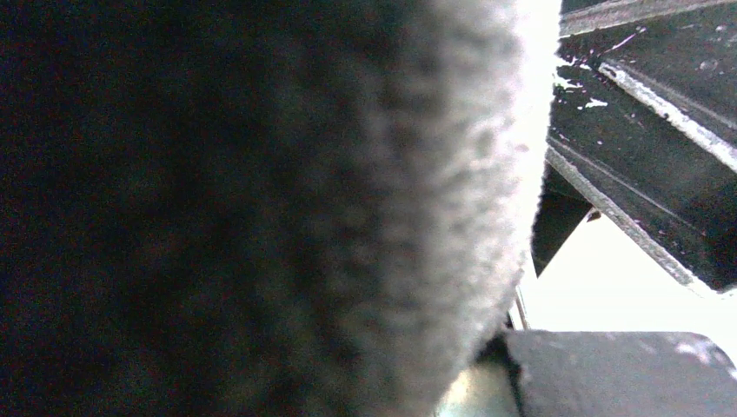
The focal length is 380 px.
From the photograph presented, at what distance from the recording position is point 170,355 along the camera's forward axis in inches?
0.84

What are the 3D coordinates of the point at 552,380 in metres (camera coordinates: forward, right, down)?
(0.031, 0.015, 0.014)

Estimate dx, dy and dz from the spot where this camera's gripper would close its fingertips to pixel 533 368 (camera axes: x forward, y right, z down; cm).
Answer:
(-11.8, 1.3, -0.6)

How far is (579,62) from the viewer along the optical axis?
0.083m

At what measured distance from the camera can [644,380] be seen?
0.029 meters

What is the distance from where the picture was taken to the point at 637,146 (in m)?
0.082

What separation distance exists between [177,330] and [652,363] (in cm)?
3.6

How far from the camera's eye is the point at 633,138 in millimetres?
82

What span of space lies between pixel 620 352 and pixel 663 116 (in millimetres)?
68

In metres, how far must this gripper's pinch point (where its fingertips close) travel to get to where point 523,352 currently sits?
0.118

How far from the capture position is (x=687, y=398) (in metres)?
0.029

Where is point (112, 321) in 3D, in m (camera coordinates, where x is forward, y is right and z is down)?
(0.020, -0.014, 0.006)

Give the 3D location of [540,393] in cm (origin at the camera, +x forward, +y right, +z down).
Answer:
(3.0, 1.3, 1.5)

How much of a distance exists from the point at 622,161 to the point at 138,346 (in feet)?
0.329

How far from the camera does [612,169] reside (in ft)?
0.303

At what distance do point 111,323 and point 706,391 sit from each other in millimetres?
42

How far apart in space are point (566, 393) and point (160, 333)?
0.030 metres

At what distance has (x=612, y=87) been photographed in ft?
0.264

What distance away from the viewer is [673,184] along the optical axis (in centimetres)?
8.2
